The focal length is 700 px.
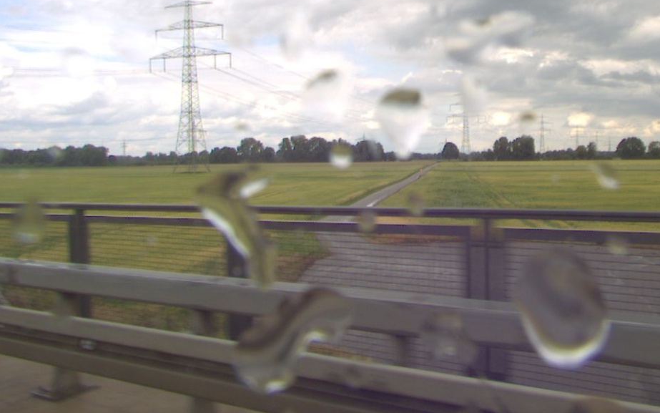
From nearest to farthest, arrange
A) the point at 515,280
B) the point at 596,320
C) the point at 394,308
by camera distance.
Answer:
1. the point at 515,280
2. the point at 596,320
3. the point at 394,308

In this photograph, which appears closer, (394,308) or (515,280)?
(515,280)

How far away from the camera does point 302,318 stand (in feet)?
84.1

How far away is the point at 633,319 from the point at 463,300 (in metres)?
6.91

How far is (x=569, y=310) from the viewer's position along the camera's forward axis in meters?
26.9

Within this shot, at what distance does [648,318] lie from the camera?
983 inches

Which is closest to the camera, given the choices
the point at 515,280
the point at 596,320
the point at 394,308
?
the point at 515,280

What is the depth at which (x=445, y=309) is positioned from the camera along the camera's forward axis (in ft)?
89.3

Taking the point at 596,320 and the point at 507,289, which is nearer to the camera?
the point at 507,289

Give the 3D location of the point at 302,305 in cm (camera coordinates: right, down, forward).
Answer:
(-98, 368, 2775)

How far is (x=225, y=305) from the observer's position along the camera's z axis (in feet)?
87.3

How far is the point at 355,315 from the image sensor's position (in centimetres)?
2607

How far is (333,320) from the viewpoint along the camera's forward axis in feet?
83.1

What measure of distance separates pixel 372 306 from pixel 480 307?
169 inches

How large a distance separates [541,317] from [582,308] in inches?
104

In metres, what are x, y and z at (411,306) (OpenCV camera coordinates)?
(3.25, 3.75, 27.44)

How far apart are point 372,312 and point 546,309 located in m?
6.97

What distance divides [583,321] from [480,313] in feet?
12.5

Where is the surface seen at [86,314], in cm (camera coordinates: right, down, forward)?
(-209, 90, 645)

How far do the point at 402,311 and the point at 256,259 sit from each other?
72.6 feet

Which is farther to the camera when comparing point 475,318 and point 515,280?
point 475,318

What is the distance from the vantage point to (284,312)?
2643cm

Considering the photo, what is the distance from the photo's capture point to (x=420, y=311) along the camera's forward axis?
87.9 ft
